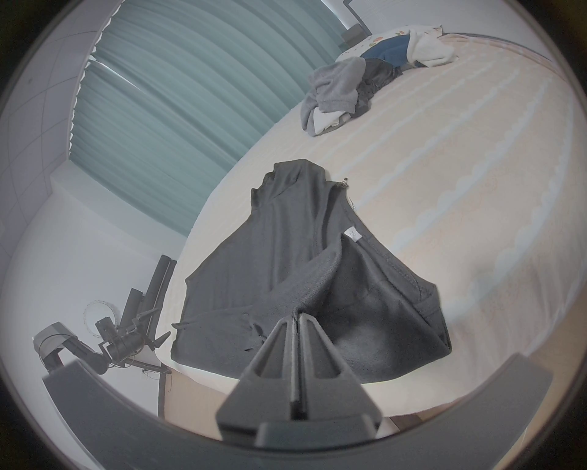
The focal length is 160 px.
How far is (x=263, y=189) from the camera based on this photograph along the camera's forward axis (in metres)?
0.419

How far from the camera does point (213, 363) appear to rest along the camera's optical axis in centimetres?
20.3

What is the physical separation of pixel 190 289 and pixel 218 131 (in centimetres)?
155.3

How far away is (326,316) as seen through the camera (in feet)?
0.439

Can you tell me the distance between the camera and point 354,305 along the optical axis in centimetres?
12.5

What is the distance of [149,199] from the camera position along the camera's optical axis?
1741mm

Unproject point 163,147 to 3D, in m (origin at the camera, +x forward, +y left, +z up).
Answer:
(1.329, 1.480, 0.997)

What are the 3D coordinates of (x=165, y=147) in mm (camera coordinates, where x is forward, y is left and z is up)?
(1341, 1444, 991)

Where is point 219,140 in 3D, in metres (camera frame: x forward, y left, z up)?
(1.396, 0.769, 0.978)

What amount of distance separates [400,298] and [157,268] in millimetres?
2667

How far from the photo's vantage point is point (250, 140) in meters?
1.428

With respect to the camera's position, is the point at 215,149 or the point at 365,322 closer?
the point at 365,322

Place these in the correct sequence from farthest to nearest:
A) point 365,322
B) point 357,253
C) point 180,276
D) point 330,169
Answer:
point 180,276 → point 330,169 → point 357,253 → point 365,322

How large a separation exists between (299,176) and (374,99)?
0.933 feet

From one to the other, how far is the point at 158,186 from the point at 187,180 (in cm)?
48.2

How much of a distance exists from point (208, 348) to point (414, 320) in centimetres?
31.5

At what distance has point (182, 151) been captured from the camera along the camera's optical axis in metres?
1.417

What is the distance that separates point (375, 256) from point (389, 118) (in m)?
0.264

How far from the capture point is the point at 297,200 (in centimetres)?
27.4

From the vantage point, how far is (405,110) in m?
0.200

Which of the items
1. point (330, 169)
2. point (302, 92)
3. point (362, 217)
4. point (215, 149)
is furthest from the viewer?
point (215, 149)

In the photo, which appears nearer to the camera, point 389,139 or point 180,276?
point 389,139

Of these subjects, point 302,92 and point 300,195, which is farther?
point 302,92
